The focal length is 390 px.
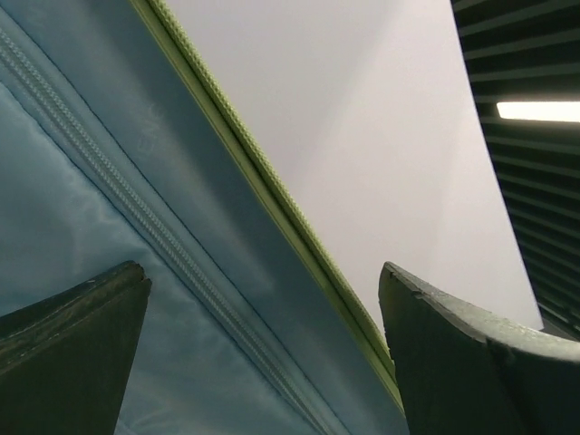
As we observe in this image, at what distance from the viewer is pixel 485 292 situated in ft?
2.915

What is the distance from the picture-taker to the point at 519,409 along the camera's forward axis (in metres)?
0.064

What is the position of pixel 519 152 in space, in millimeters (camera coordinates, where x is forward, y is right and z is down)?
(3403, 1948, -549)

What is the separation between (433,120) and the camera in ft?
2.450

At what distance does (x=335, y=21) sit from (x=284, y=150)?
225mm

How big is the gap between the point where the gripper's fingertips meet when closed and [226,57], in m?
0.529

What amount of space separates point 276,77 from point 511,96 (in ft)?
10.326

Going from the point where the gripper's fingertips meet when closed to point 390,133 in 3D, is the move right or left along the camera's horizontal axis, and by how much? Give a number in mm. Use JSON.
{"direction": "right", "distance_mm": 194}

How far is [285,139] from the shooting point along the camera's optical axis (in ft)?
2.178

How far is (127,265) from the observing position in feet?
0.436

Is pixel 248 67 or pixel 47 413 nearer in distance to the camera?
pixel 47 413

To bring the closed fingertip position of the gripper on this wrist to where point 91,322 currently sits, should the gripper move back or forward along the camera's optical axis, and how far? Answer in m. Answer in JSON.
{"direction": "back", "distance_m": 0.048}

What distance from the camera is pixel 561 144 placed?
2.963 m

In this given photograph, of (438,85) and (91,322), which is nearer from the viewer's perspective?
(91,322)

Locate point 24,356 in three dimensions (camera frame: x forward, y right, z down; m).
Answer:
(0.074, -0.053, 0.028)

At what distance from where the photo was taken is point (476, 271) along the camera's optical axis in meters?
0.866

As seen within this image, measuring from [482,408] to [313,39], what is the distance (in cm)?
65.3

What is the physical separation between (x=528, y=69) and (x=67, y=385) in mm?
3436

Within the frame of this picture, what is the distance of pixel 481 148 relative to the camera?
0.795 m

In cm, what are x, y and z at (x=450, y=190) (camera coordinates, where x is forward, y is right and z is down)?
(79.6, 32.0, -5.3)

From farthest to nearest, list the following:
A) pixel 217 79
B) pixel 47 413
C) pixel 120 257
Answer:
pixel 217 79
pixel 120 257
pixel 47 413

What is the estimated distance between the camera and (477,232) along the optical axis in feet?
2.759

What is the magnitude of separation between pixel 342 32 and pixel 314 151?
0.656ft

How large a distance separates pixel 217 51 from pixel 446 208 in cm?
52.9

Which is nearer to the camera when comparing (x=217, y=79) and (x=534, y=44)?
(x=217, y=79)

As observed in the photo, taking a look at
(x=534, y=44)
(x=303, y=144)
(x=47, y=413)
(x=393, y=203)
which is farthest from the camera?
(x=534, y=44)

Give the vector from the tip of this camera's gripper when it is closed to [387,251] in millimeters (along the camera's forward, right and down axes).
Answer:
(634, 203, 49)
